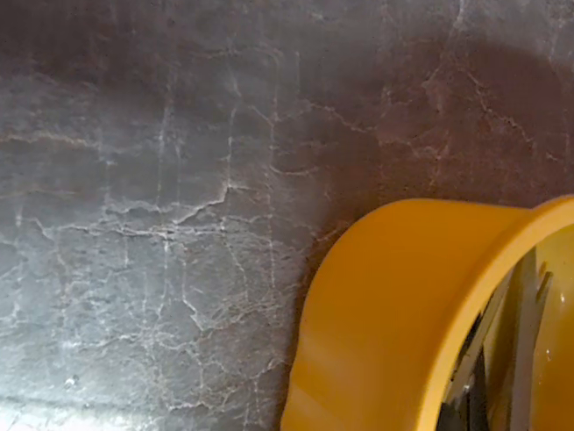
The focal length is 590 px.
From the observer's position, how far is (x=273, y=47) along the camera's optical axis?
0.174 metres

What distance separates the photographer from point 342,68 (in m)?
0.190

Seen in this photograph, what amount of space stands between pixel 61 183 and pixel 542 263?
199 millimetres

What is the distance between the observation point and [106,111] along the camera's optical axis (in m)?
0.148

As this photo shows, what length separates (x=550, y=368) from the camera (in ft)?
0.914

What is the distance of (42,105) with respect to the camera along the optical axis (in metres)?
0.139

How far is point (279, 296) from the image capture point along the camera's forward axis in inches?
7.59

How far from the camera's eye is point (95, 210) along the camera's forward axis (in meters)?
0.151

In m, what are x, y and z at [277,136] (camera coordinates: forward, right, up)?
(0.181, -0.004, 0.022)

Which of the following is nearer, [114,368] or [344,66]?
[114,368]

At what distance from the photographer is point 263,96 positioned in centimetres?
17.5

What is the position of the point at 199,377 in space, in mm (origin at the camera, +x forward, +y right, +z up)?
(180, -28, -47)

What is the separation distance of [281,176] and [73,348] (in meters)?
0.078

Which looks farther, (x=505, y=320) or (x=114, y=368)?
(x=505, y=320)

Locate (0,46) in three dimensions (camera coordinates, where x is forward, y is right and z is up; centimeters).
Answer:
(13.1, -6.7, 3.7)

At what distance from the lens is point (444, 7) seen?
0.689 ft

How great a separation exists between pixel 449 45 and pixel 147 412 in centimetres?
15.1

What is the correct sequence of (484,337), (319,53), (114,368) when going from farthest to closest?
(484,337), (319,53), (114,368)

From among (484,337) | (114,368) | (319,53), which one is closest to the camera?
(114,368)

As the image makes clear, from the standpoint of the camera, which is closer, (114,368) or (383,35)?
(114,368)

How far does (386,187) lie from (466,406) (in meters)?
0.087

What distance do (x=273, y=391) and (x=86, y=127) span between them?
10.4cm

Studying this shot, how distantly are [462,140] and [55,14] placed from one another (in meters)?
0.149
